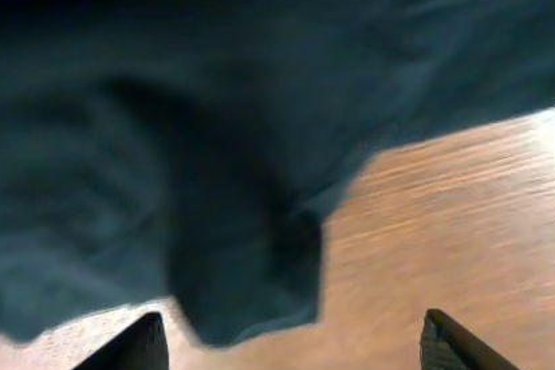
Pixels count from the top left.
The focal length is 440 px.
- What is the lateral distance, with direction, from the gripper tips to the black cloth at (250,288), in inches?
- Maybe 0.5 inches to the left.
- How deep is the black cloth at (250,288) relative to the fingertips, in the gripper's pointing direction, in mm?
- 33 millimetres ahead.
